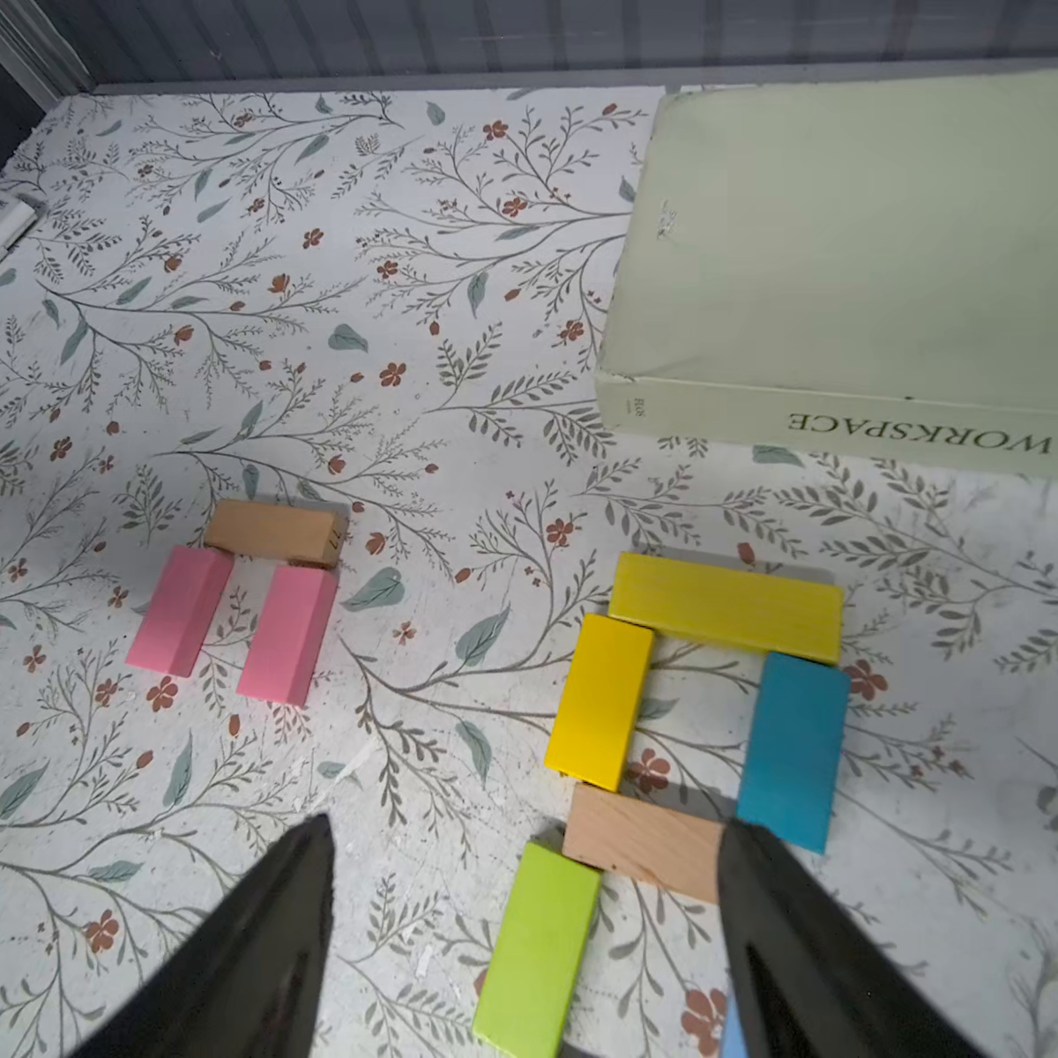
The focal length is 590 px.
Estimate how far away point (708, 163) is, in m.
0.30
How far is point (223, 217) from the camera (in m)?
0.45
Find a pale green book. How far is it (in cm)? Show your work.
Position in the image: (995, 257)
Endpoints: (999, 73), (999, 473)
Apparent span = 473 - 73 = 400 px
Physical span: about 17.8 cm
Depth = focal length * physical span / apparent span = 590 * 17.8 / 400 = 26.3 cm
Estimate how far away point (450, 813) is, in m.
0.25
